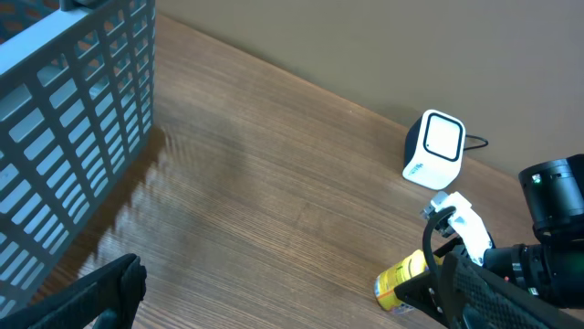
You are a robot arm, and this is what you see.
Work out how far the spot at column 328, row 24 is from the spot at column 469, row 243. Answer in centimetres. 44.9 centimetres
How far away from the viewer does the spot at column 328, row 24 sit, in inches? 22.1 inches
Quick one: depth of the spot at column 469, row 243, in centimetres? 30.2 centimetres
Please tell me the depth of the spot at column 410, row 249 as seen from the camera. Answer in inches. 18.7 inches
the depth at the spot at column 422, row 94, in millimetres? 597 millimetres
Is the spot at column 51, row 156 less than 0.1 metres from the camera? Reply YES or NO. NO
